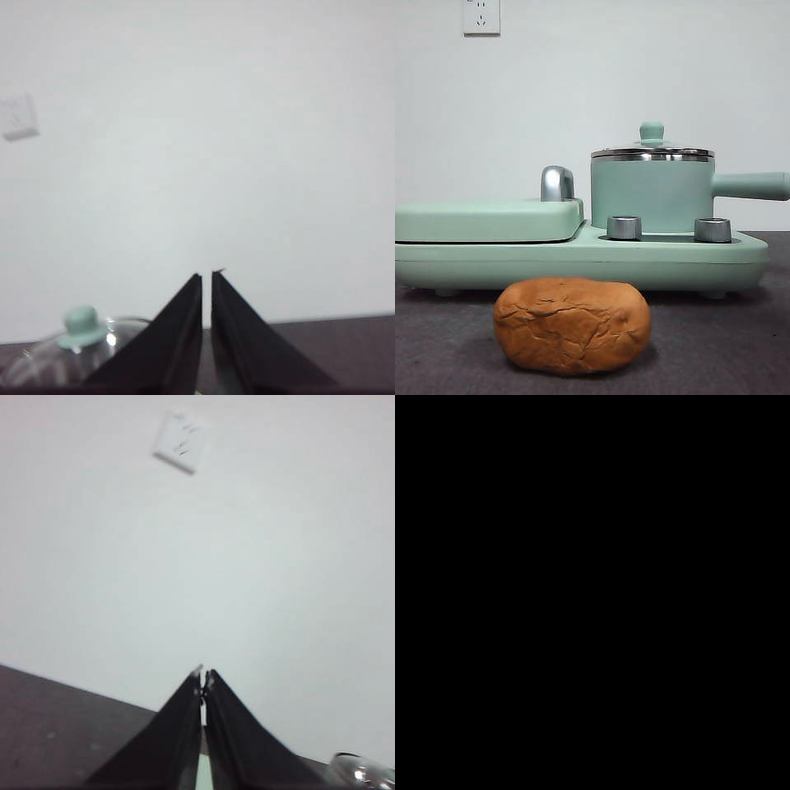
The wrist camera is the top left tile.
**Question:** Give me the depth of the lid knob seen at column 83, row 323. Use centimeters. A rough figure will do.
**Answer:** 37 cm

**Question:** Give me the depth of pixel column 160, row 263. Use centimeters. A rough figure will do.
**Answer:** 81 cm

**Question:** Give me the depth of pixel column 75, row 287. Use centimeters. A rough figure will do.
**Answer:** 86 cm

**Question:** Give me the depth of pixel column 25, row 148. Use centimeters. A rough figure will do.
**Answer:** 85 cm

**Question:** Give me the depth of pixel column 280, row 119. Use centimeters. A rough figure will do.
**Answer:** 73 cm

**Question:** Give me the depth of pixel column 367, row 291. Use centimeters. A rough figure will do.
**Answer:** 70 cm

